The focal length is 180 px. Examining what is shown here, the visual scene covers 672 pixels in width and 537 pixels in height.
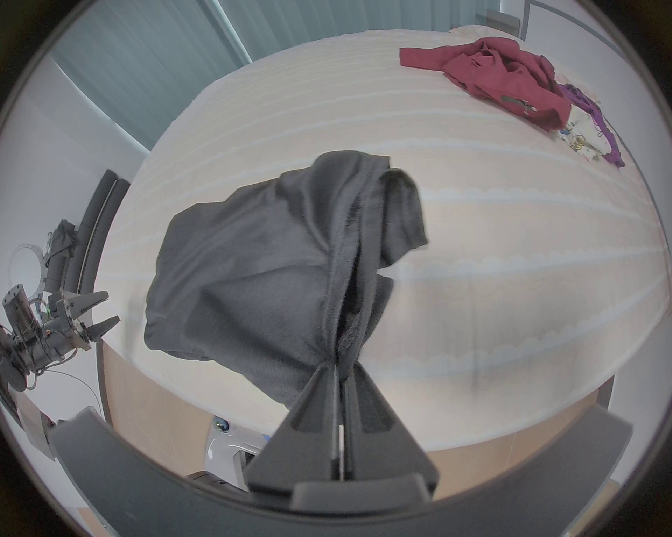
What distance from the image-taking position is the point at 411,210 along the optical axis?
0.14 metres

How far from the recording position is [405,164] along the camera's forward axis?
6.76 inches

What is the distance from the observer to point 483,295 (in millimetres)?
122

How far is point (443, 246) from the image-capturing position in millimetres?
141

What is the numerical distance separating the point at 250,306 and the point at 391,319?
118 mm

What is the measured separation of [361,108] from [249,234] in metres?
0.25

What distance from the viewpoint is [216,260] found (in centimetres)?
17.0

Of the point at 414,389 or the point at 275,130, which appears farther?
the point at 275,130

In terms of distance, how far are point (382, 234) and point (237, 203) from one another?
6.40 inches

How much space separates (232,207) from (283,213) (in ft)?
0.23

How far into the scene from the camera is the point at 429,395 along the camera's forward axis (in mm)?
111

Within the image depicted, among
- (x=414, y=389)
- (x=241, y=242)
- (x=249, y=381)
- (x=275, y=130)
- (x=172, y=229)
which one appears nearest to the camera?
(x=414, y=389)

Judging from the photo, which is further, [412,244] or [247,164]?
[247,164]

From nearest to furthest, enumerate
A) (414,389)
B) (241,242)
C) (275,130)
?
(414,389) → (241,242) → (275,130)

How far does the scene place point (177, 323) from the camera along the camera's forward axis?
0.516ft

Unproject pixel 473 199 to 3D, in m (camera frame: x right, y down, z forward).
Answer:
(0.136, -0.068, 0.146)

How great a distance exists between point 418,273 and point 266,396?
0.17 metres

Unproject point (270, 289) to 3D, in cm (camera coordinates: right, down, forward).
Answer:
(-5.6, 1.8, 14.9)

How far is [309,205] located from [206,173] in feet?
0.86

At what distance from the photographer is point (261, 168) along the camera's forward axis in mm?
221

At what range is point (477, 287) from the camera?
0.410 ft

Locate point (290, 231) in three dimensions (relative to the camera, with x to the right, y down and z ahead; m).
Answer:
(-0.041, -0.034, 0.160)
